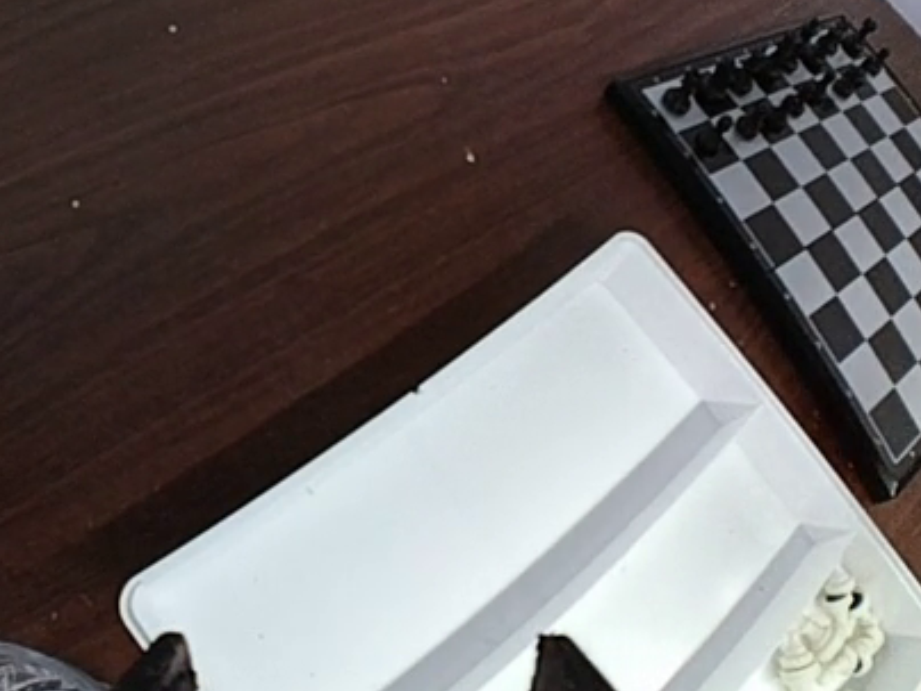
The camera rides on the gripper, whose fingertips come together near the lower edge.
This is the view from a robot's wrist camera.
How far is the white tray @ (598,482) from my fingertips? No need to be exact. 25 cm from the fingertips.
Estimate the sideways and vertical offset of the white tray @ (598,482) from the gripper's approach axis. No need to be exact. Go 10 cm to the right and 13 cm down.
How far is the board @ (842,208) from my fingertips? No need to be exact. 44 cm from the fingertips.
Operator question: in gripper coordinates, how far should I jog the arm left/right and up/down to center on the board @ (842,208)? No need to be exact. Aligning the claw with the board @ (842,208) in the tool frame takes 29 cm to the right and 4 cm down.
